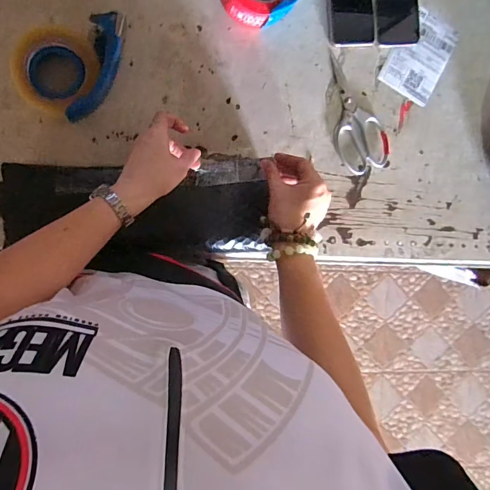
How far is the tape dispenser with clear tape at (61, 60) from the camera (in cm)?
53.0
